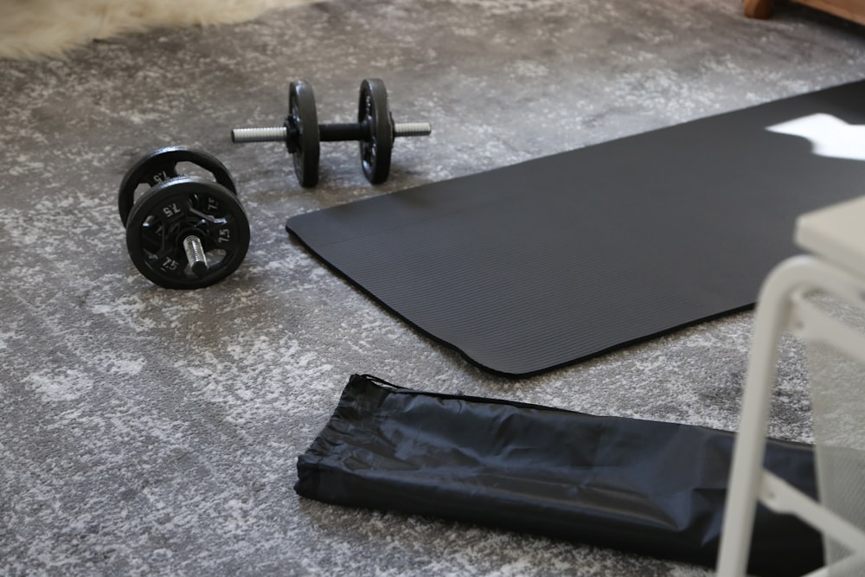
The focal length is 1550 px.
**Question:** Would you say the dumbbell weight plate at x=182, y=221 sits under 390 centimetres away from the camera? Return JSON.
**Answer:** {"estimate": true}

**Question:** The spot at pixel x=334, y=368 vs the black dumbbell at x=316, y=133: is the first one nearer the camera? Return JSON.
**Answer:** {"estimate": true}

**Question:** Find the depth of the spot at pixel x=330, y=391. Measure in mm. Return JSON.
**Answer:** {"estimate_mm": 2465}

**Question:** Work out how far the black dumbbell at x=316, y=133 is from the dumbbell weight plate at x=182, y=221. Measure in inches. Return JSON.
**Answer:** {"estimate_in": 15.8}

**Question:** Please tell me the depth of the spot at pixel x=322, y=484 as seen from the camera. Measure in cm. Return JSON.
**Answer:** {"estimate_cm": 225.5}

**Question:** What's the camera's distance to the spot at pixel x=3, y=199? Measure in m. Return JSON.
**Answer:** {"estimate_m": 2.956}

